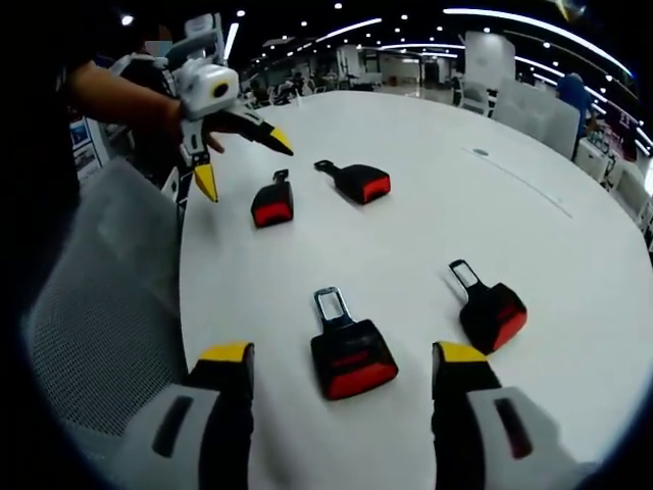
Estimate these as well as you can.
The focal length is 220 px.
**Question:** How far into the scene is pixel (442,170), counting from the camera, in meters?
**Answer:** about 0.312 meters

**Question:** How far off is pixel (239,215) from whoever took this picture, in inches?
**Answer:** about 11.3 inches

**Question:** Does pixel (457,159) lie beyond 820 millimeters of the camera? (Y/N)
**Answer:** N

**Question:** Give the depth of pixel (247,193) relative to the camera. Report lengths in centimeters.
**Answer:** about 33.0 centimeters

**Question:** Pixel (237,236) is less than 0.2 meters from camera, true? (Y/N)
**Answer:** N

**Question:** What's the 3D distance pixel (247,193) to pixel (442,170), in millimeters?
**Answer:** about 327 millimeters

